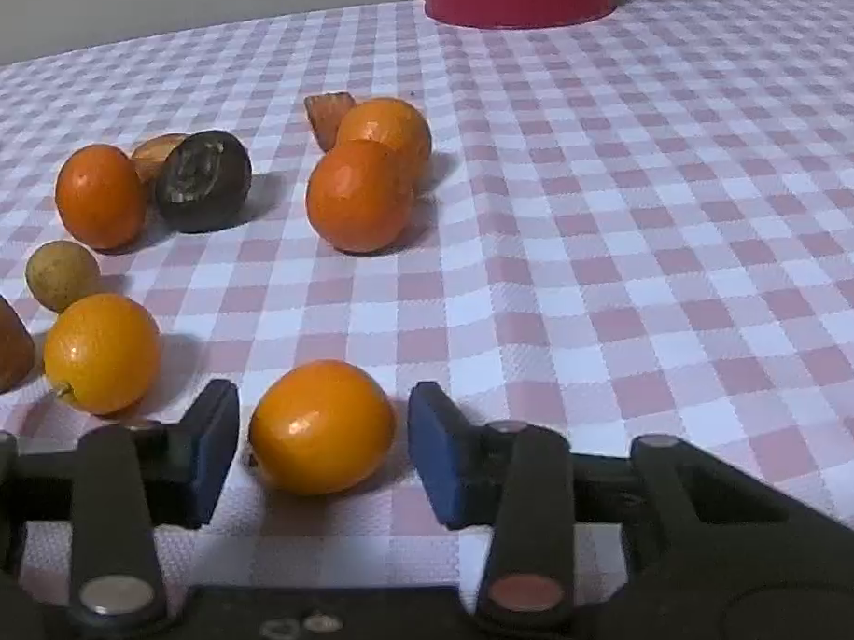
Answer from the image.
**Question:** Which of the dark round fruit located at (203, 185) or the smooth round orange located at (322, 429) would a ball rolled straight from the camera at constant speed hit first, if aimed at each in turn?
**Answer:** The smooth round orange

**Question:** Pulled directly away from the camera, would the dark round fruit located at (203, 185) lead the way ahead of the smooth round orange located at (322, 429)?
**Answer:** Yes

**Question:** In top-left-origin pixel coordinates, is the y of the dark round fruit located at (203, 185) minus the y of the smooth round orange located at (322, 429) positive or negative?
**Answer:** Negative

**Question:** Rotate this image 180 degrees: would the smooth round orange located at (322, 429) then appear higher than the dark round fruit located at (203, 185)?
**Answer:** Yes

